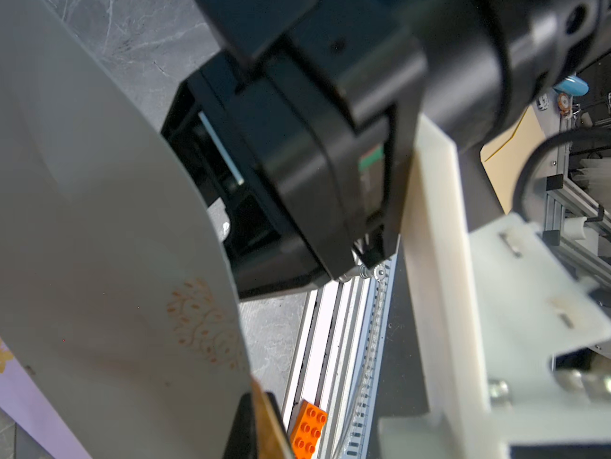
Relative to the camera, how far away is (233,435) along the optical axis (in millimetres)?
75

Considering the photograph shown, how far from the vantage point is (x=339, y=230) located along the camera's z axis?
0.09 meters

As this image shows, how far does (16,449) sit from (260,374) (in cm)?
21.9

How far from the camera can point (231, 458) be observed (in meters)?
0.07

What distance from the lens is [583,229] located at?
77.4 cm

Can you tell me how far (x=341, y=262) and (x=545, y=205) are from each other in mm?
756

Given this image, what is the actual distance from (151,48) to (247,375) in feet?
1.11

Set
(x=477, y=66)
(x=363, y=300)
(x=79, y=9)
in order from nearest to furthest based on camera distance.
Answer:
1. (x=477, y=66)
2. (x=79, y=9)
3. (x=363, y=300)

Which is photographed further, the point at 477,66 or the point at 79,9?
the point at 79,9

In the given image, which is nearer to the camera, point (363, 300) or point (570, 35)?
point (570, 35)

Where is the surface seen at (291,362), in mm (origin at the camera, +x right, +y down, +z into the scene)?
(-20, 144, 370)

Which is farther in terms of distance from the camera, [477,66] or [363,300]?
[363,300]

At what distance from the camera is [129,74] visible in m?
0.29

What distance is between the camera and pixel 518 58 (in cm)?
9.4

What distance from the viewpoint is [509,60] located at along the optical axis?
94 millimetres

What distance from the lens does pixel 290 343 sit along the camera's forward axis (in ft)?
1.22

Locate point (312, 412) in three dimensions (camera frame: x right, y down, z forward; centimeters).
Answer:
(0.5, 19.4, 36.5)

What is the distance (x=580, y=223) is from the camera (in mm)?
743

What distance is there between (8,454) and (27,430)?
0.02 m

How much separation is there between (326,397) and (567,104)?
2.623ft

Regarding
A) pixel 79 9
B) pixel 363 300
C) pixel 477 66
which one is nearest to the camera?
pixel 477 66

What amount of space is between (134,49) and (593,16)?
34.2 centimetres

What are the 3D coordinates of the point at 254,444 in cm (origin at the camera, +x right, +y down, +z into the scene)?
(-1.2, 4.6, 7.2)
